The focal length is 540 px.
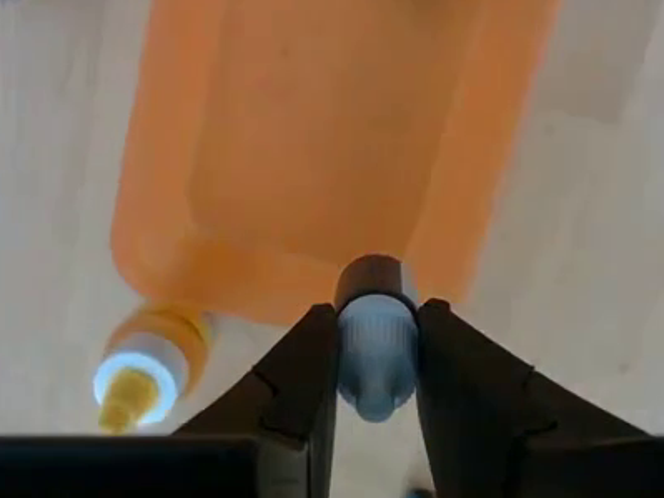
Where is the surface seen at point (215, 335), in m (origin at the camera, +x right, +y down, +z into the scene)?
(-0.057, 0.043, 0.267)

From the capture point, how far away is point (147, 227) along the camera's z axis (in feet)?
0.826

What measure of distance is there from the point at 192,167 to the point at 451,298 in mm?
137

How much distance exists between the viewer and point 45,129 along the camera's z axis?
241 millimetres

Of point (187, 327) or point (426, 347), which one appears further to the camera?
point (187, 327)

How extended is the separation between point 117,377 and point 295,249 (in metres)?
0.109

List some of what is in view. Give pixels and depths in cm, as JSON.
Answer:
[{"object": "yellow bottle", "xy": [138, 378], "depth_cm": 16.6}, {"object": "orange tray", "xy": [341, 114], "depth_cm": 23.7}, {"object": "small food coloring bottle", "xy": [373, 353], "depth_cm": 9.3}]

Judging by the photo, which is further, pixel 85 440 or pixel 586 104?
pixel 586 104

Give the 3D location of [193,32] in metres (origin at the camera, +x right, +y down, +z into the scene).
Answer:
(-0.059, -0.093, 0.229)

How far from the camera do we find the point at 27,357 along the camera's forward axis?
27.1 centimetres

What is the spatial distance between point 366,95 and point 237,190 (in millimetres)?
72

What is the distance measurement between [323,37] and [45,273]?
0.172m

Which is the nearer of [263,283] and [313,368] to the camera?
[313,368]

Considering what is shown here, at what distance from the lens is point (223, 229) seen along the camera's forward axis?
252 millimetres

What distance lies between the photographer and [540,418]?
6.2 cm

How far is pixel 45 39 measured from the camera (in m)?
0.231

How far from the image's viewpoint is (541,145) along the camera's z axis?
241 millimetres

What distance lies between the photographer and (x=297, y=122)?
0.782 ft
